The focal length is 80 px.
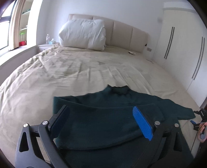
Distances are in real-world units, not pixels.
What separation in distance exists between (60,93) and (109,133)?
8.03 inches

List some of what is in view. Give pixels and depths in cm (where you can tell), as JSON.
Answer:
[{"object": "beige bed sheet", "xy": [64, 72], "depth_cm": 37.7}, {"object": "white pillow", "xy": [82, 33], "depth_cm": 79.4}, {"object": "water bottle", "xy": [47, 39]}, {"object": "dark teal sweater", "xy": [103, 116], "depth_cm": 21.0}, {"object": "window ledge", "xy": [15, 54]}, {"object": "padded headboard", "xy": [123, 31], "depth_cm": 139.5}]

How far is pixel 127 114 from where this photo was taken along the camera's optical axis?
0.229m

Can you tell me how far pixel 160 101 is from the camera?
0.298m

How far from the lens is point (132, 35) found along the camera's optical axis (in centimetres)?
146.9

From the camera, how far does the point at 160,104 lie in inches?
11.28

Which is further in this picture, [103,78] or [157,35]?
[157,35]

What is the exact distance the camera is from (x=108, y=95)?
292 millimetres

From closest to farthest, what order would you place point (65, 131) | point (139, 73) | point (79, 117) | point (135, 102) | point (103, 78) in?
point (65, 131)
point (79, 117)
point (135, 102)
point (103, 78)
point (139, 73)

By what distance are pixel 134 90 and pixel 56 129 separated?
0.366 metres

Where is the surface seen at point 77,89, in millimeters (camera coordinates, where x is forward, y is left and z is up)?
(297, 90, -21)

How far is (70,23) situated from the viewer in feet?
2.407

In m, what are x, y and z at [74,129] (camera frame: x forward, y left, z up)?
(0.158, 0.061, -0.107)

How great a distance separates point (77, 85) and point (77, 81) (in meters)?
0.029

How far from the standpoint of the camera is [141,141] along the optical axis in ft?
0.502

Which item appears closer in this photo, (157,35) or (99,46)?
(99,46)

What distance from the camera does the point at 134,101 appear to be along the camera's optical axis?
0.280 metres

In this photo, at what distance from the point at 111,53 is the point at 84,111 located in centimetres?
90.6
